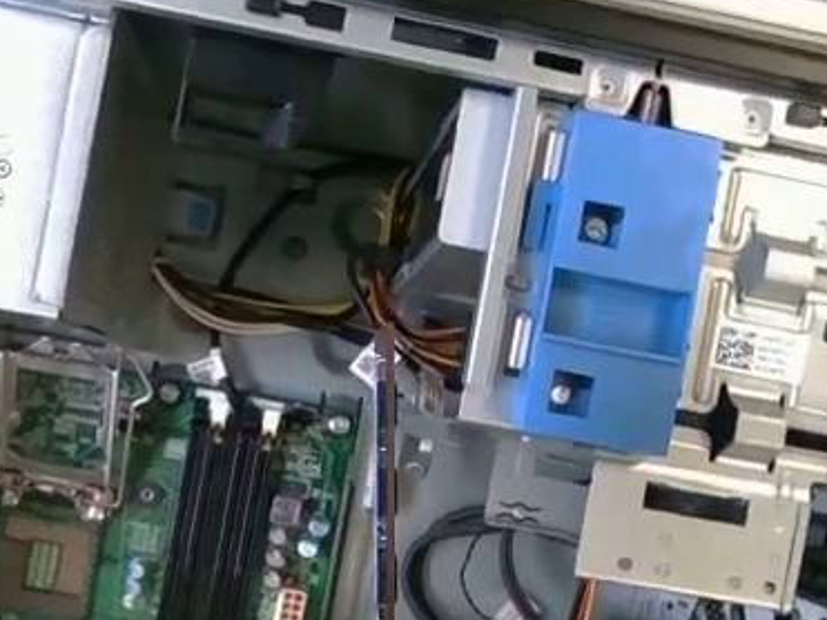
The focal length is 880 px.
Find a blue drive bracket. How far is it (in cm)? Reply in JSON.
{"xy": [614, 241], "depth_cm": 22.2}
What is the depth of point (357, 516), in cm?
37.6
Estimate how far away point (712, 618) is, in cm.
35.0
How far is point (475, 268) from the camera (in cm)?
25.4
